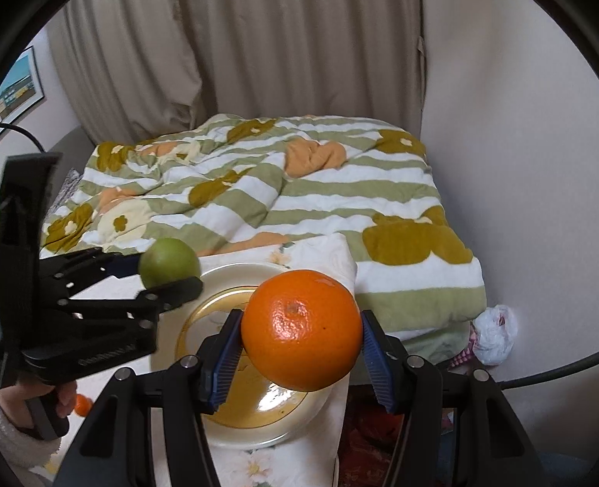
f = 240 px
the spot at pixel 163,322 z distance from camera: 22.7 cm
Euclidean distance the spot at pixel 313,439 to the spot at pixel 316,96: 132.7 cm
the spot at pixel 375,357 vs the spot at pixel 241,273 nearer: the spot at pixel 375,357
